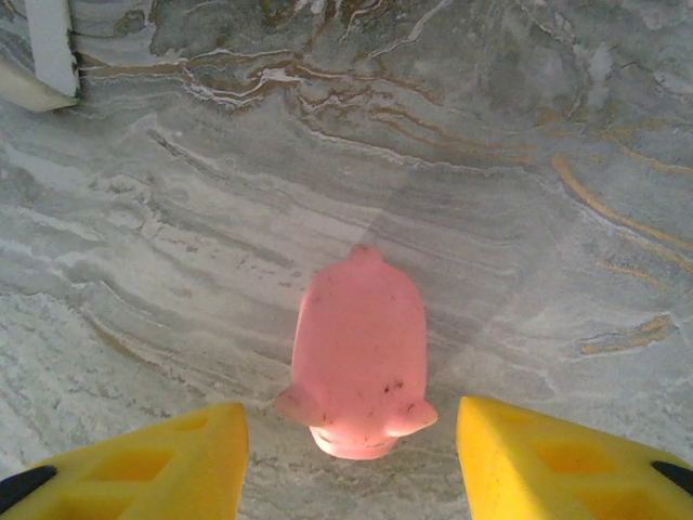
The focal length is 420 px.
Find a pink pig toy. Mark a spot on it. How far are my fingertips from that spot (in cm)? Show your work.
Where the fingertips would meet: pixel (352, 420), depth ~ 9.3 cm
Pink pig toy: pixel (357, 389), depth ~ 8.7 cm
Ahead = object depth - fingertip depth = 8.7 - 9.3 = -0.6 cm
Right of the fingertips ~ 0.1 cm
Down from the fingertips ~ -0.9 cm
Total distance = sqrt(ahead**2 + right**2 + down**2) = sqrt((-0.6)**2 + 0.1**2 + (-0.9)**2) = 1.1 cm
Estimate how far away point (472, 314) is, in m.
0.111
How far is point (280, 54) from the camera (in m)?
0.116
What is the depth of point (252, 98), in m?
0.116
